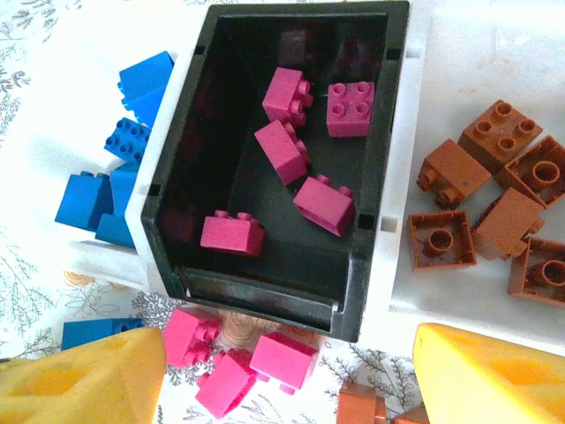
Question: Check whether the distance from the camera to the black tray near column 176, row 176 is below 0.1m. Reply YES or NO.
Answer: NO.

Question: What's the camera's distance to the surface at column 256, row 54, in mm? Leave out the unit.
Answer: 232

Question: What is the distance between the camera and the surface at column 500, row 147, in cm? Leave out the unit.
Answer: 19.8

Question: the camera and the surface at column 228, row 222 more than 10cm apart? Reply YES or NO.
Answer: YES.

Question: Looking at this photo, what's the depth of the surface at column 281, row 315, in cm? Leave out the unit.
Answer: 19.6

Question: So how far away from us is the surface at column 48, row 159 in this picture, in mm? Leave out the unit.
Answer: 247

